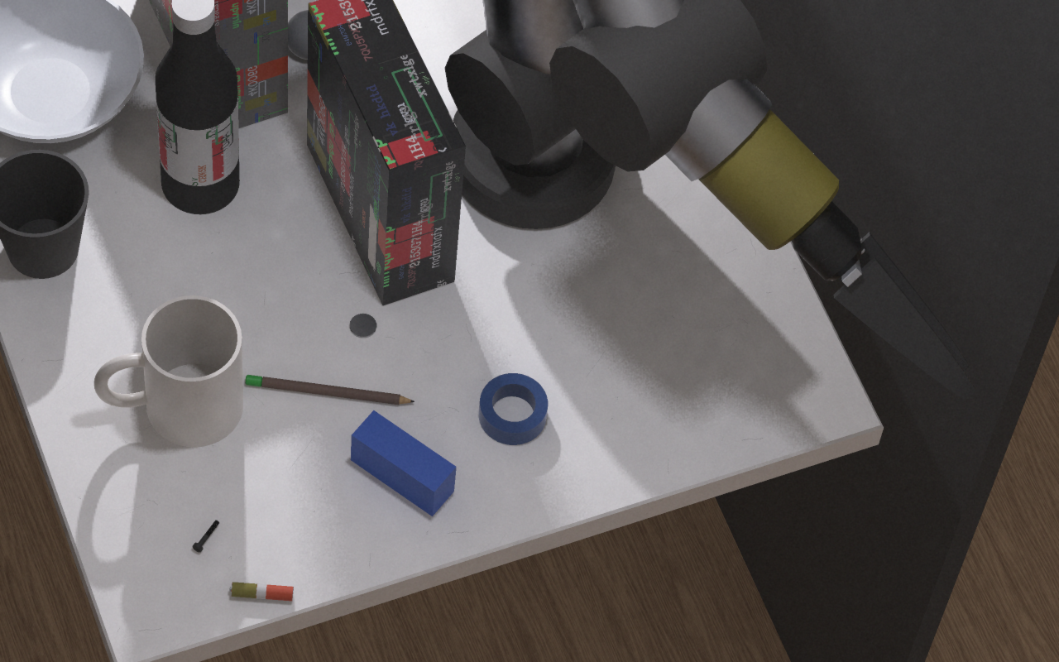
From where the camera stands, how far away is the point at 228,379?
2396 millimetres

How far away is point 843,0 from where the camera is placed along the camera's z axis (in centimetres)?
259.9

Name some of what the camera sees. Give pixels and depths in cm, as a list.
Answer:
- block [403, 462]: 241.7 cm
- cup [41, 212]: 253.7 cm

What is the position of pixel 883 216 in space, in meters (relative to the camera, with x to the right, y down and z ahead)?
(0.279, -0.091, 2.653)

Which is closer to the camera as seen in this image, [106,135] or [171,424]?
[171,424]

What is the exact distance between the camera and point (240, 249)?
2.545m

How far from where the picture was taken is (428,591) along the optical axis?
10.727 feet

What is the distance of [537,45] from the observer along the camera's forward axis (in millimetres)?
2422

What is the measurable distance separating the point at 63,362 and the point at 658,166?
486 mm

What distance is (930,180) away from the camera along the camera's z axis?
8.313ft

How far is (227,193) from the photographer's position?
100.42 inches

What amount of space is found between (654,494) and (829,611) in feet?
2.196

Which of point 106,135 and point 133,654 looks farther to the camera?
point 106,135

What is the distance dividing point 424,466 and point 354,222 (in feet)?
0.711

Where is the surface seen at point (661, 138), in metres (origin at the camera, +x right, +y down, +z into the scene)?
(0.086, -0.126, 2.192)

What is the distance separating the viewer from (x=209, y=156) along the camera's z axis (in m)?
2.493

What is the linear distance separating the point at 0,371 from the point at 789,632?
83.0cm
